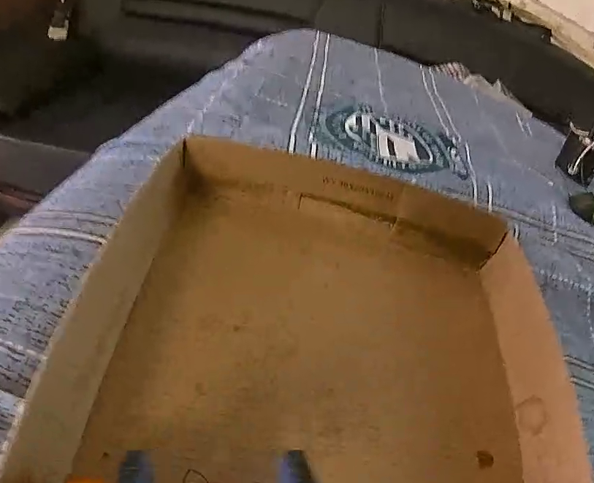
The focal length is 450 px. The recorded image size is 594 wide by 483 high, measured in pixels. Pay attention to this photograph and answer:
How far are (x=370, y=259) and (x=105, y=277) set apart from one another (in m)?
0.14

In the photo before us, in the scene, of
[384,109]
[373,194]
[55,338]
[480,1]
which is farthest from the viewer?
[480,1]

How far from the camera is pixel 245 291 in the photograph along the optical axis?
0.21 m

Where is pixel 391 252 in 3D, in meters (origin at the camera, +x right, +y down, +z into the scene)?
(0.055, 0.005, 0.256)

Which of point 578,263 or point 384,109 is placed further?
point 384,109

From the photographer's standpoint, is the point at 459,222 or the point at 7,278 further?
the point at 459,222

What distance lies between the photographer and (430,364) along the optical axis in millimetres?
201

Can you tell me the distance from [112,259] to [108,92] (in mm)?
1179

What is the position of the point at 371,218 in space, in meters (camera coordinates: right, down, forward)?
(0.043, -0.014, 0.261)

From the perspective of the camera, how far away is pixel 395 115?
446 millimetres

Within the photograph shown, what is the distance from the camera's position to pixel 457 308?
23.7 centimetres

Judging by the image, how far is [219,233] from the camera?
23.3 centimetres

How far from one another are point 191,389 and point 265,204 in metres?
0.13

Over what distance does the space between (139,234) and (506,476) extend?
0.646ft

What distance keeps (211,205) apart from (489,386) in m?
0.18

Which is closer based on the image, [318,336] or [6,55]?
[318,336]

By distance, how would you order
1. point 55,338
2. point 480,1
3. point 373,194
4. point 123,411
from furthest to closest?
point 480,1 > point 373,194 > point 123,411 > point 55,338

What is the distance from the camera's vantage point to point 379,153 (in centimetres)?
36.7

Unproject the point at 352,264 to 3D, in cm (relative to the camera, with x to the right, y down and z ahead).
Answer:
(3.0, 1.1, 23.9)

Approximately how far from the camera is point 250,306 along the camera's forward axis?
0.655ft

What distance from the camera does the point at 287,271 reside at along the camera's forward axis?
0.22 m

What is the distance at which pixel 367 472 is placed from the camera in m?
0.15

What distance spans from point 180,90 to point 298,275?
1.15m
